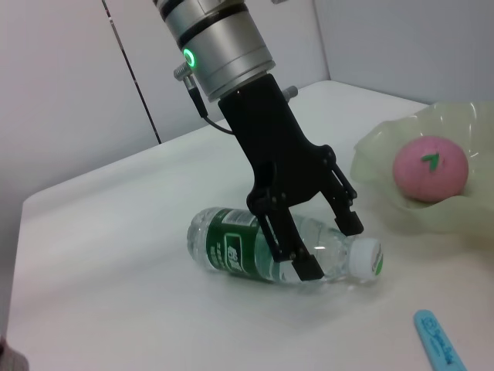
### For the white cap at 366,253 to have a smaller x coordinate than the bottle at 225,237, which way must the x-axis increase across the image: right or left? Format: JSON
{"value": "left"}

### Which way would you flick the white cap at 366,253, right or left from the camera's view, to shrink its gap to the bottle at 225,237? Format: JSON
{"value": "left"}

